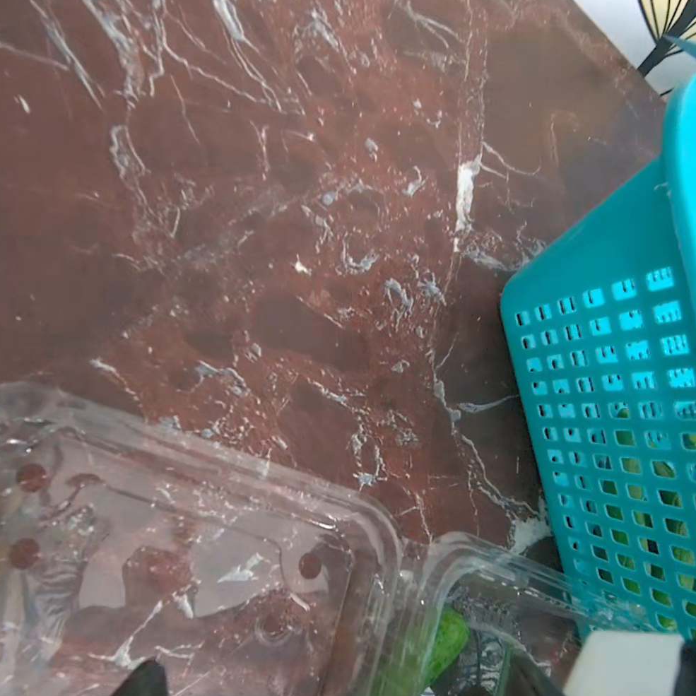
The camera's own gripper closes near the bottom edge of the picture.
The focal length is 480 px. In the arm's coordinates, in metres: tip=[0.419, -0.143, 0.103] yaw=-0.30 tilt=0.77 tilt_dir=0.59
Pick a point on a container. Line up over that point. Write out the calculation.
Container: pixel (116, 544)
Where the gripper would land: (208, 585)
Error right in the picture: about -0.030 m
Error up in the picture: about 0.015 m
Picture right, in the arm's axes = (cos(yaw), sin(yaw)) = (cos(-0.30), sin(-0.30)) = (0.955, -0.296)
Picture up, in the arm's axes = (-sin(yaw), cos(yaw)) = (0.296, 0.955)
Move = error right * picture right + error up * picture up = -0.030 * (0.955, -0.296) + 0.015 * (0.296, 0.955) = (-0.024, 0.023) m
Goal = tip + move = (0.419, -0.143) + (-0.024, 0.023) = (0.395, -0.120) m
Length of the move = sqrt((-0.024)^2 + 0.023^2) = 0.033 m
Lined up already (within 0.02 m)? 0.033 >= 0.02, so no
